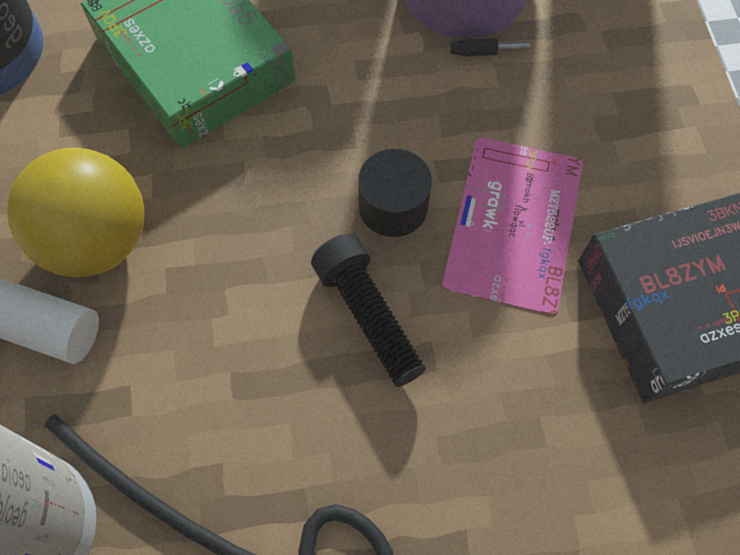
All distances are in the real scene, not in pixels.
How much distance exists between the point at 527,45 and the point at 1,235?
28.0cm

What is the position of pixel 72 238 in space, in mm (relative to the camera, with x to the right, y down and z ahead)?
(-122, -16, 328)

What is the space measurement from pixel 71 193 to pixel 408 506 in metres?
0.189

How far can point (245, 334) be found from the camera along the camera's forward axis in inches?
14.16

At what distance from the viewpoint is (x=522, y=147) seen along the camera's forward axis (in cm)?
40.0

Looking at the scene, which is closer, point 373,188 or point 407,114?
point 373,188

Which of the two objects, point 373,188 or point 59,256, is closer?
point 59,256

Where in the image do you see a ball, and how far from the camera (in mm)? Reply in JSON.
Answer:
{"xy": [75, 212], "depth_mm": 325}

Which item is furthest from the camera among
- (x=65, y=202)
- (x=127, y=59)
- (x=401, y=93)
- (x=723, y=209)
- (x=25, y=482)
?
(x=401, y=93)

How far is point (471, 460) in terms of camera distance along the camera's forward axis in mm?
337

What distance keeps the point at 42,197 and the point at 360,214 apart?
14.2cm

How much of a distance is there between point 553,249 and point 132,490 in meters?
0.215

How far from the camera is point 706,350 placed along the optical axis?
327mm

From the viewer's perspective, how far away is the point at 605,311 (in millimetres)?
359

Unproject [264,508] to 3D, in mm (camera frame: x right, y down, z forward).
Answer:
(-44, 95, 329)

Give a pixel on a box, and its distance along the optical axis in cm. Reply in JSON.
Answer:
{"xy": [193, 58], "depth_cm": 38.8}

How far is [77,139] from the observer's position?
1.316 ft

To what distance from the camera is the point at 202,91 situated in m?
0.381

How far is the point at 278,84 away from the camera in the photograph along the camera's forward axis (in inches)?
16.06
